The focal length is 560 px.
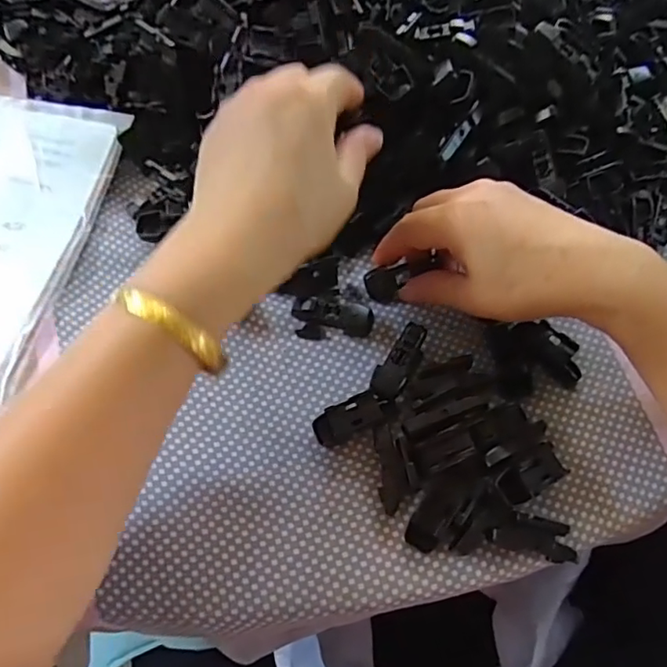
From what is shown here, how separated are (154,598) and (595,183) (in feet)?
1.126

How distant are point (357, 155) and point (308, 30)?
11.2 centimetres

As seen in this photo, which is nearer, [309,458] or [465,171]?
[309,458]

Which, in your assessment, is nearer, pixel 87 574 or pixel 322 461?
pixel 87 574

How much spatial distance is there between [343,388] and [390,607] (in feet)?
0.393

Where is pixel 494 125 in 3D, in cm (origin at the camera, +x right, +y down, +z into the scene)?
(9.9, -12.6, 35.2)

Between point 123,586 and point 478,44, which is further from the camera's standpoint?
point 478,44

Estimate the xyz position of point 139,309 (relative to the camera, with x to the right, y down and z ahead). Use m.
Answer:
(-0.075, -0.008, 0.229)

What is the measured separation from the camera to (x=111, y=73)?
393 millimetres

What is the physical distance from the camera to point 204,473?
0.299 meters

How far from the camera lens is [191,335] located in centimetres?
22.9

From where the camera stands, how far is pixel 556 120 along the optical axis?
13.86 inches

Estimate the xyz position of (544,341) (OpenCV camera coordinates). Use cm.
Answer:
(12.3, 0.5, 31.8)

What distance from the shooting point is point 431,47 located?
1.159 feet

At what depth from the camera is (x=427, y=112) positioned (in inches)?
13.77

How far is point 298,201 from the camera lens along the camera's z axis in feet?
0.805

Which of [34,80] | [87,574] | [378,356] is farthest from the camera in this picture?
[34,80]

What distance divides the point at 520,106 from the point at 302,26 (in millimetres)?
139

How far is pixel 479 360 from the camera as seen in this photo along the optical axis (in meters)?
0.322

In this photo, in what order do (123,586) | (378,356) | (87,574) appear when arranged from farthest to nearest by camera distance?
(378,356)
(123,586)
(87,574)

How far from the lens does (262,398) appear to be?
0.320 m

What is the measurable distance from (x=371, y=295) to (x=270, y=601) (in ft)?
0.586
